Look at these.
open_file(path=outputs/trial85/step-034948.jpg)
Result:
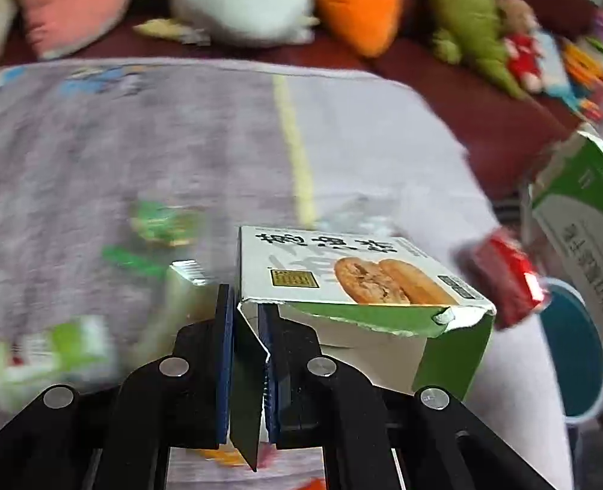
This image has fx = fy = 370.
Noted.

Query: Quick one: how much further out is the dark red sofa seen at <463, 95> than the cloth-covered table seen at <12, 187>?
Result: 47.2 centimetres
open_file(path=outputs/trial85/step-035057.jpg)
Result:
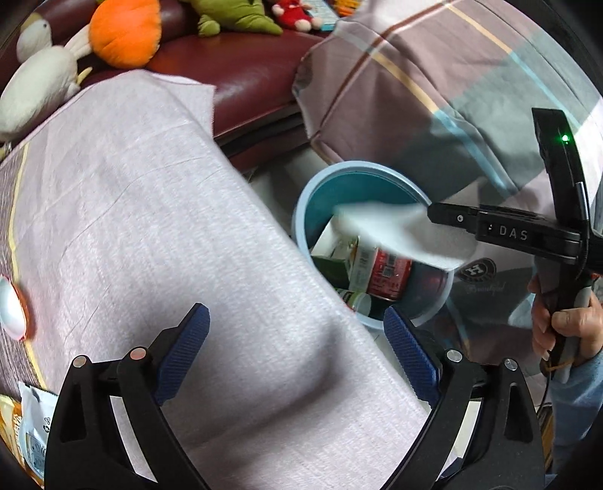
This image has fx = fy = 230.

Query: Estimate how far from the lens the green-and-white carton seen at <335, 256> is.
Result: 36.4 centimetres
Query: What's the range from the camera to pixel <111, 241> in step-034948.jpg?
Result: 28.7 centimetres
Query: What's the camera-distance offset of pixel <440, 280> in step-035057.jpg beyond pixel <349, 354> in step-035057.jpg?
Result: 12.5 centimetres
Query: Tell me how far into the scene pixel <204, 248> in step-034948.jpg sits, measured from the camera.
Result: 30.7 centimetres
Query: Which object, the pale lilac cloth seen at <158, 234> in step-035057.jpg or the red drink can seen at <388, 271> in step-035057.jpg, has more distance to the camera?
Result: the red drink can
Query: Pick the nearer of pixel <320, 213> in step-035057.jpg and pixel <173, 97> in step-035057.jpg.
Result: pixel <173, 97> in step-035057.jpg
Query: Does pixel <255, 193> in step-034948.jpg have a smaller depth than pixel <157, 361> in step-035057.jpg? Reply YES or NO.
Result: NO
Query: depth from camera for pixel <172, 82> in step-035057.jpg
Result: 30.7 centimetres
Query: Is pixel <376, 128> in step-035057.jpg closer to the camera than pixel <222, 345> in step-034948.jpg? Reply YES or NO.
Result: NO
